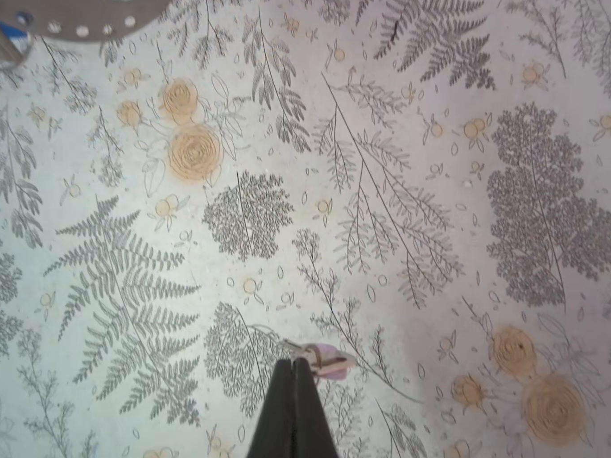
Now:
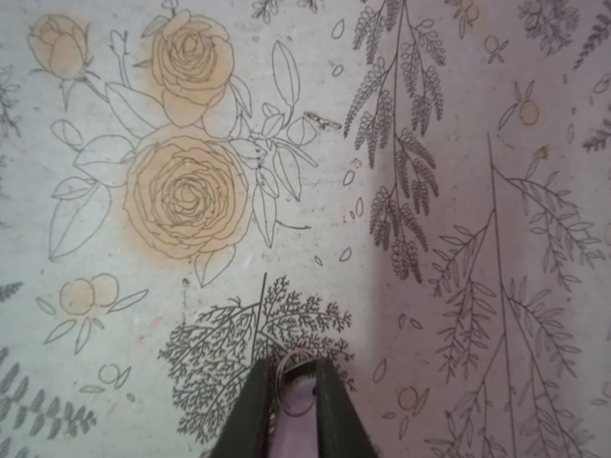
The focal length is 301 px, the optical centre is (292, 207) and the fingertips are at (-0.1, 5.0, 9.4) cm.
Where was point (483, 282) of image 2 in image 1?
[342, 140]
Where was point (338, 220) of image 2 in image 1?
[262, 137]
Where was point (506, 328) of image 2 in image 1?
[363, 157]
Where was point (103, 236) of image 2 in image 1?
[165, 180]
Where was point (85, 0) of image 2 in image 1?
[133, 92]
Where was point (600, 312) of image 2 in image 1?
[414, 132]
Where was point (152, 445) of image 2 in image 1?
[210, 261]
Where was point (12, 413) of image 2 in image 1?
[150, 263]
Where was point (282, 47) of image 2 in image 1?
[215, 76]
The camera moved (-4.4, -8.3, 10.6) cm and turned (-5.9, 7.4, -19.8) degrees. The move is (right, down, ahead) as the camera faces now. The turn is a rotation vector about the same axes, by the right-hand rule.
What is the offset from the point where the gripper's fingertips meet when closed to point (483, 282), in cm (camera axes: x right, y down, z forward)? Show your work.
In image 1: (342, 140)
Lens distortion: small
Corrected for the turn = (342, 140) rotated by (5.9, -7.4, 19.8) degrees = (329, 123)
Shift in y = 123 - 282 = -159 px
Pixels from centre = 123 - 207 = -84 px
Depth = (focal length * move down - pixels from centre * move ahead) / shift = (301 * (-8.3) - (-84) * 10.6) / (-159) = (-2498.3 - (-890.4)) / (-159) = -1607.9 / (-159) = 10.1 cm
Right of the camera = (x - centre x) * depth / focal length = (483 - 292) * 10.1 / 301 = 6.4 cm
Down from the camera = (y - centre y) * depth / focal length = (282 - 207) * 10.1 / 301 = 2.5 cm
From the fingertips = (right, down, depth) - fingertips = (6.4, 2.5, 10.1) - (-0.1, 5.0, 9.4) = (6.5, -2.5, 0.7) cm
Between the fingers? no
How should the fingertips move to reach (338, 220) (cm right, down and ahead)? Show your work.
In image 1: (262, 137)
Lens distortion: small
Corrected for the turn = (262, 137) rotated by (5.9, -7.4, 19.8) degrees = (254, 89)
Shift in y = 89 - 220 = -131 px
Pixels from centre = 89 - 207 = -118 px
Depth = (focal length * move down - pixels from centre * move ahead) / shift = (301 * (-8.3) - (-118) * 10.6) / (-131) = (-2498.3 - (-1250.8)) / (-131) = -1247.5 / (-131) = 9.5 cm
Right of the camera = (x - centre x) * depth / focal length = (338 - 292) * 9.5 / 301 = 1.5 cm
Down from the camera = (y - centre y) * depth / focal length = (220 - 207) * 9.5 / 301 = 0.4 cm
From the fingertips = (right, down, depth) - fingertips = (1.5, 0.4, 9.5) - (-0.1, 5.0, 9.4) = (1.6, -4.6, 0.1) cm
Between the fingers? no
